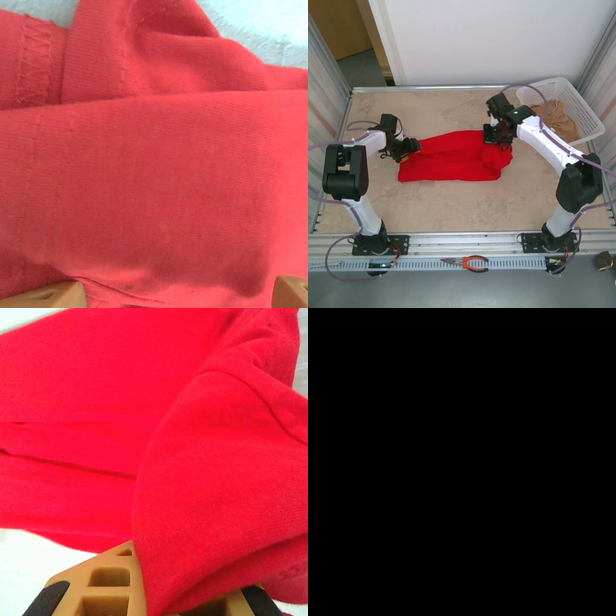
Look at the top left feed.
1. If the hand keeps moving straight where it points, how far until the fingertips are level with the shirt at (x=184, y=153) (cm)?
0.8 centimeters
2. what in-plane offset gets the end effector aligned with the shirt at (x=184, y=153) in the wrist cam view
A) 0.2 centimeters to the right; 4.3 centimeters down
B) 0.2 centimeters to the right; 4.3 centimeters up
B
